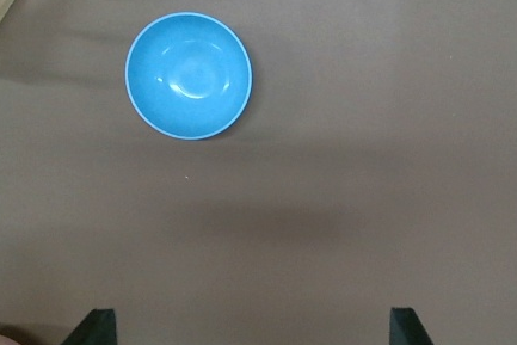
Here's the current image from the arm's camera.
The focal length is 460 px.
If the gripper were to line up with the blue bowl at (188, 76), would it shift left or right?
left
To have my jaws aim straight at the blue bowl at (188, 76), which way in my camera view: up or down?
up
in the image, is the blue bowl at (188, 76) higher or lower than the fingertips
higher
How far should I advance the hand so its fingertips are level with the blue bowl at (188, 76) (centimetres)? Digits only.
37.5
